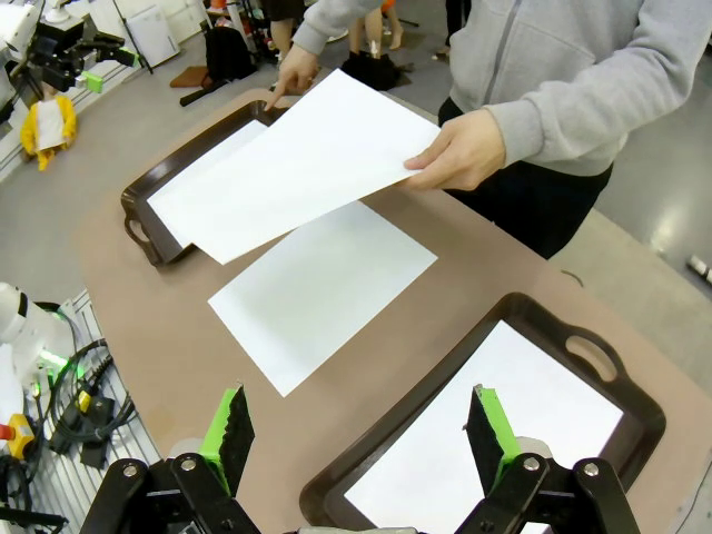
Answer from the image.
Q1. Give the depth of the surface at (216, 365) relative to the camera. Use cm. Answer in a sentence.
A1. The distance between the lens and the surface at (216, 365) is 54.4 cm.

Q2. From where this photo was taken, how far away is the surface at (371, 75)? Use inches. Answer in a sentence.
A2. The camera sees the surface at (371, 75) at a depth of 90.8 in.

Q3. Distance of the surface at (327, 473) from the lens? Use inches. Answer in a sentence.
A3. The camera is separated from the surface at (327, 473) by 16.6 in.

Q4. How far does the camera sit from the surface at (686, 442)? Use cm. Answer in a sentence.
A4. Relative to the camera, the surface at (686, 442) sits at a depth of 37.2 cm.

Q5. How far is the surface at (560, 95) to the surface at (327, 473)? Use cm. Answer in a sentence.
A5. The actual distance between the surface at (560, 95) and the surface at (327, 473) is close to 49.9 cm.

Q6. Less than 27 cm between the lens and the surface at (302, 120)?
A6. nope

